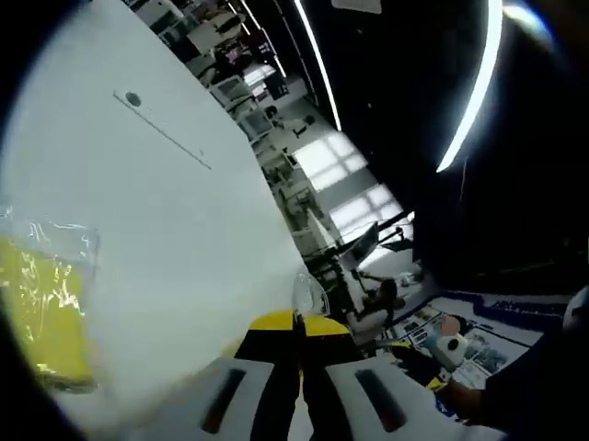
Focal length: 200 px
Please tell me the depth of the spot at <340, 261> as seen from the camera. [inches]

That's 33.0 inches.

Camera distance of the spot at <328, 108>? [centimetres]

It's roughly 552.8 centimetres from the lens.

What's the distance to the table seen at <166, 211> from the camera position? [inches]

Approximately 8.5 inches.

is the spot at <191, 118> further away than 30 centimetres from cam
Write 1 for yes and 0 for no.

1

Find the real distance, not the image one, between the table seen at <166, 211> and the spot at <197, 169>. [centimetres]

The distance is about 16.2 centimetres.

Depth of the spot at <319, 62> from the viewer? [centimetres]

Looks like 322.1 centimetres.

